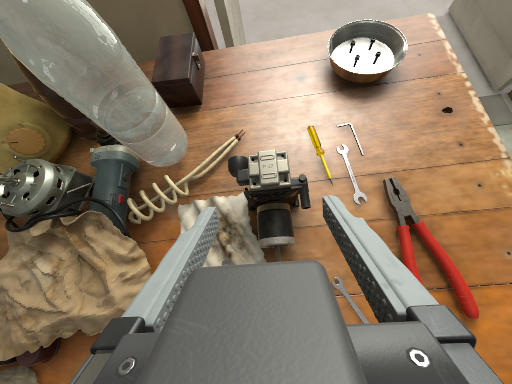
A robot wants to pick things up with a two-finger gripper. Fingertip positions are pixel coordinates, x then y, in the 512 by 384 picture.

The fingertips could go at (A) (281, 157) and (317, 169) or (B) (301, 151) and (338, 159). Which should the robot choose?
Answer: B

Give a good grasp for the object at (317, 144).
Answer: [[310, 157], [329, 151]]

